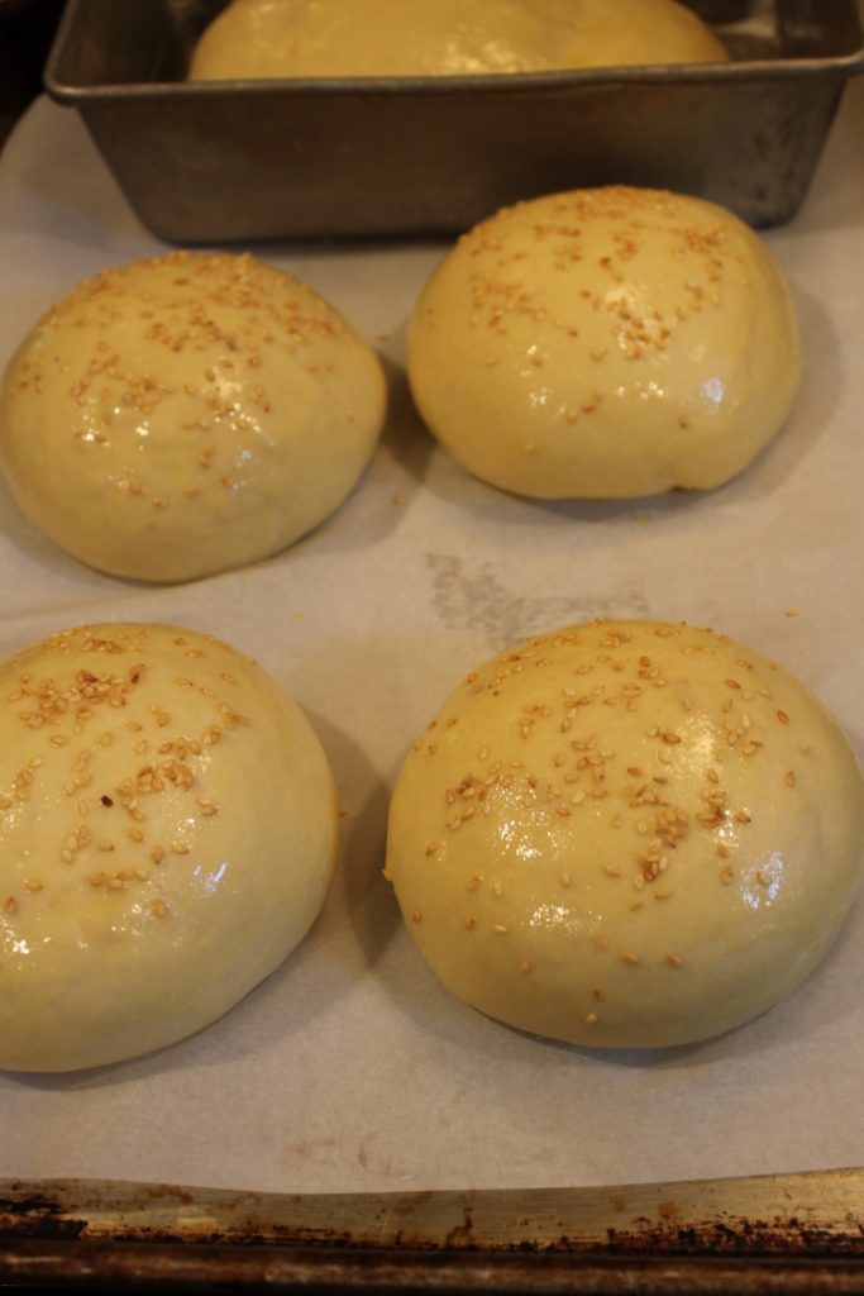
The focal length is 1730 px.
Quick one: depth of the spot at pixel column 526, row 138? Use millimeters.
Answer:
approximately 442 mm
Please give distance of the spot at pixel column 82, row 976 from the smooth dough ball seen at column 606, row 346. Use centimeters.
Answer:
approximately 18.5 cm
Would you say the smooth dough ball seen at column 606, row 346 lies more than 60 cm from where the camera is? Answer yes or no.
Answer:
no
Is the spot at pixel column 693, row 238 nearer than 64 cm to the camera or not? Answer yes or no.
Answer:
yes
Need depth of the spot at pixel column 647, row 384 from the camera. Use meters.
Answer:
approximately 0.405 m
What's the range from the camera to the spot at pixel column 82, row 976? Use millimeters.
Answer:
approximately 341 mm
